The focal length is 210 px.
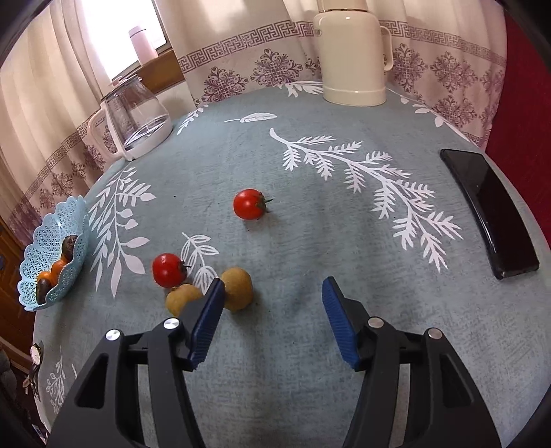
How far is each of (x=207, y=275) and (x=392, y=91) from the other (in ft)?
1.569

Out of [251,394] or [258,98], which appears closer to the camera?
[251,394]

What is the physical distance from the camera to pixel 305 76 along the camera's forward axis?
18.30 inches

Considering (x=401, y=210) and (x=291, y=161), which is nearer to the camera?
(x=401, y=210)

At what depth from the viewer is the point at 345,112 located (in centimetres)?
29.2

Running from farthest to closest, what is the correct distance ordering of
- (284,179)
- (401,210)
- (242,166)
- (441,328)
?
(242,166), (284,179), (401,210), (441,328)

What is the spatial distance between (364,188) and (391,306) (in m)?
0.109

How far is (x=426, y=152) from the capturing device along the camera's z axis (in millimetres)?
192

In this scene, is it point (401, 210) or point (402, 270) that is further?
point (401, 210)

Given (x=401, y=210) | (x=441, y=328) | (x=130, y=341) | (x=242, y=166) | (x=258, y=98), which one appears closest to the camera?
(x=130, y=341)

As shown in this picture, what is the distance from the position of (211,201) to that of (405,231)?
0.190m

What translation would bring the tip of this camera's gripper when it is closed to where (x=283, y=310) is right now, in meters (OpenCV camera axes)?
(0.005, 0.018, 0.002)

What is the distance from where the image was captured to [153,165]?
33.1 cm

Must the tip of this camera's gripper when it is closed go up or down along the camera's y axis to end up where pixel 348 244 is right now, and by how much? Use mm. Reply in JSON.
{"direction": "up", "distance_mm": 23}

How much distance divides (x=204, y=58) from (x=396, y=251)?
0.618m

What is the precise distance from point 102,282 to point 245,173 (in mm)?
220

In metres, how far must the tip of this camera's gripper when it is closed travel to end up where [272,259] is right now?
0.031

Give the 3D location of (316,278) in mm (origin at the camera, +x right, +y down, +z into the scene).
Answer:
(29, 35, 140)

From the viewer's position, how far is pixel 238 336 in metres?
0.125

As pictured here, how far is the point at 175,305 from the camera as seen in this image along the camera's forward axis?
12.8 centimetres

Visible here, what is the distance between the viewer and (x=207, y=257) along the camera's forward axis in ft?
0.571

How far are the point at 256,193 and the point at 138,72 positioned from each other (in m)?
0.669

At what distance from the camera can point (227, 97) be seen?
1.719 ft

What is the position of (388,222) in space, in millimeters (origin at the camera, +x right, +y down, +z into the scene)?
(92, -4, 152)

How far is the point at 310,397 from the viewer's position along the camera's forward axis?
0.292 ft

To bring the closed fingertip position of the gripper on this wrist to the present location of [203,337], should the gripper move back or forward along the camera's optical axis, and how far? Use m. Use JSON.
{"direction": "back", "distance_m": 0.053}

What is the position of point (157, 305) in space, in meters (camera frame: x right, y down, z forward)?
(-0.100, 0.068, 0.154)
